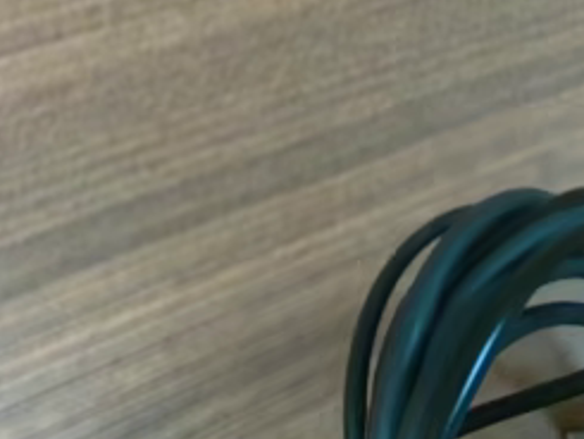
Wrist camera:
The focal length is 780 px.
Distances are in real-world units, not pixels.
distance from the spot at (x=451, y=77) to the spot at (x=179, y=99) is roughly 7 cm
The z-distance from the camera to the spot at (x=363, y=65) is 22 cm.
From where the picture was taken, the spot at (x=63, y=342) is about 18 cm away.
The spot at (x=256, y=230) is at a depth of 19 cm.
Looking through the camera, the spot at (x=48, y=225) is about 19 cm away.
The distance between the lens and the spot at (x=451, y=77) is 21 cm.
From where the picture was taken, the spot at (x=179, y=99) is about 21 cm away.
